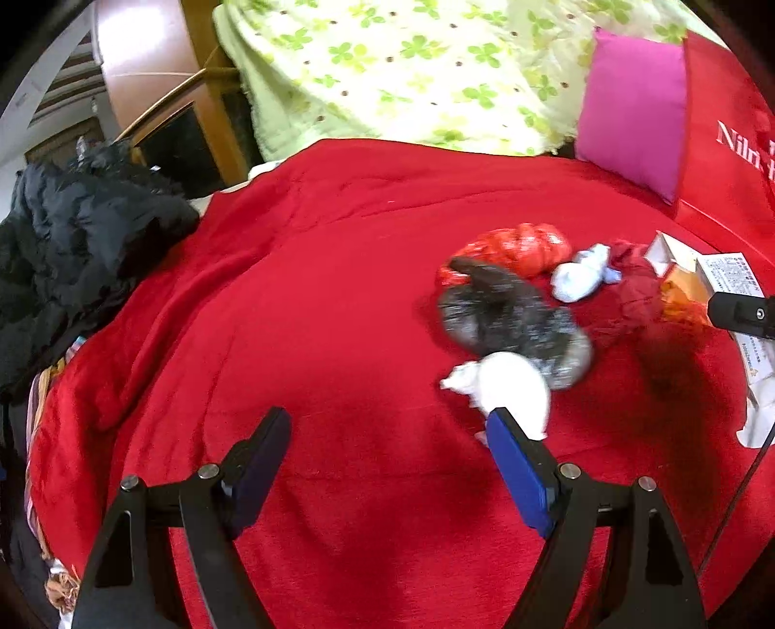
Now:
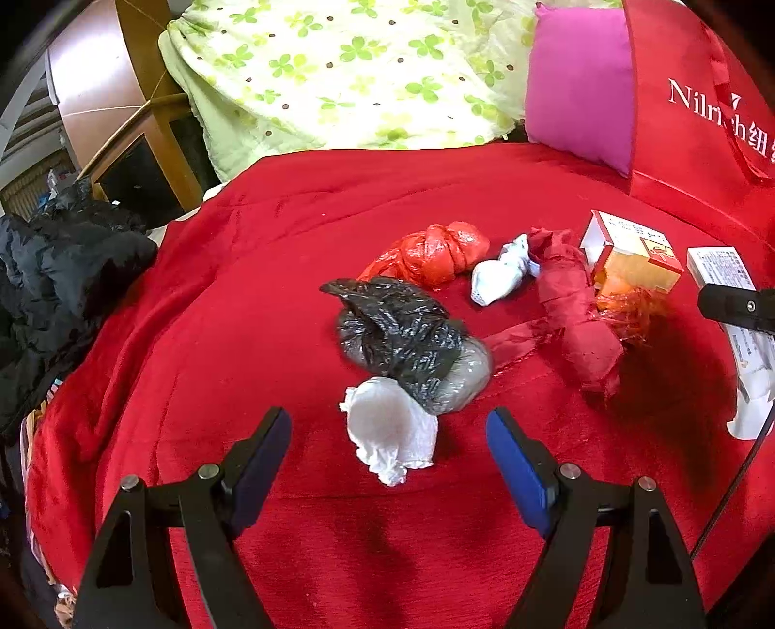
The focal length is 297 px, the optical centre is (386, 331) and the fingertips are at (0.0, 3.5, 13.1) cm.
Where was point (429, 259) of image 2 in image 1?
[523, 253]
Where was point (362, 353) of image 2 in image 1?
[474, 331]
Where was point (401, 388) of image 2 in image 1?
[528, 362]
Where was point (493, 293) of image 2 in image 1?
[579, 291]
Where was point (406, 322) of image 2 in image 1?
[524, 304]
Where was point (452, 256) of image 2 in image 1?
[542, 254]
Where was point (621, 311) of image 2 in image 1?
[681, 318]
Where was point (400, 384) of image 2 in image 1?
[526, 359]
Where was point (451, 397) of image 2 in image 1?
[567, 374]
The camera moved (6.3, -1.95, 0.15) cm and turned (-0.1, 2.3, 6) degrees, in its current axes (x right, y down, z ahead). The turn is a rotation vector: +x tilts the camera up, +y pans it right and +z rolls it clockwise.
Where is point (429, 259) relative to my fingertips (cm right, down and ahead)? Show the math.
In image 1: (523, 253)
Lens distortion: too large to triangulate
Estimated depth: about 22.0 cm
Right of the camera: about 3.3 cm
Down from the camera: about -5.5 cm
Offset = (right, down, depth) - fingertips = (3.3, -5.5, 22.0) - (0.0, 3.5, 13.1) = (3.3, -9.0, 8.9) cm
Is that point where the fingertips would close? no
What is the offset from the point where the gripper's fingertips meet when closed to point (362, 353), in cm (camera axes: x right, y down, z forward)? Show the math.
In image 1: (474, 331)
Lens distortion: small
With the camera's turn undone = (474, 331) rotated by (0.1, -2.3, -6) degrees = (461, 322)
Parallax in x = 461 - 362 = 99 px
Pixels from centre = 461 - 386 = 75 px
Depth = (focal length * move right - pixels from centre * move ahead) / parallax = (297 * 6.3 - 75 * 0.15) / 99 = (1871.1 - 11.25) / 99 = 1859.85 / 99 = 18.8 cm
Right of the camera = (x - centre x) * depth / focal length = (362 - 386) * 18.8 / 297 = -1.5 cm
Down from the camera = (y - centre y) * depth / focal length = (353 - 331) * 18.8 / 297 = 1.4 cm
Offset = (right, down, depth) - fingertips = (-1.5, 1.4, 18.8) - (0.0, 3.5, 13.1) = (-1.5, -2.1, 5.7) cm
Is that point where the fingertips would close? no
